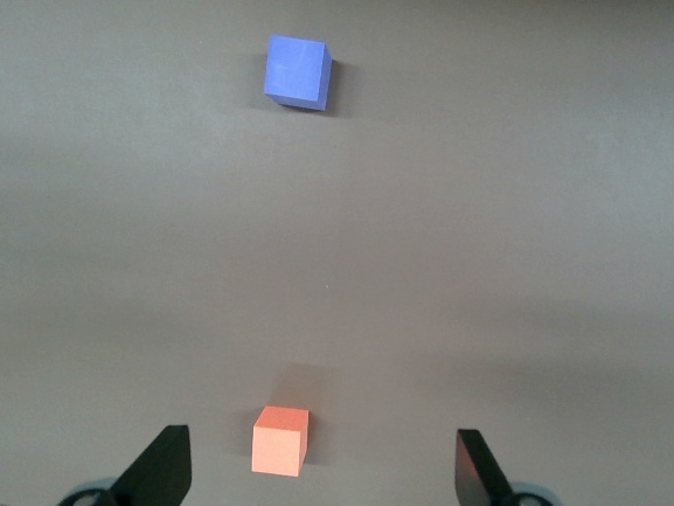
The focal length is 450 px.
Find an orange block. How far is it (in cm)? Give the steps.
Location: (279, 439)
Edges: (277, 474), (282, 406)
Apparent size = sqrt((282 - 277)**2 + (474 - 406)**2) = 68 px
True size ~ 8.5 cm
Depth = focal length * true size / apparent size = 450 * 8.5 / 68 = 56.2 cm
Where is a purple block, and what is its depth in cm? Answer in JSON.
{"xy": [297, 73], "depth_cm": 48.0}
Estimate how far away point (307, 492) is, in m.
0.643
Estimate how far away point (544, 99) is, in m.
0.528
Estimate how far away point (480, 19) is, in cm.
51.7
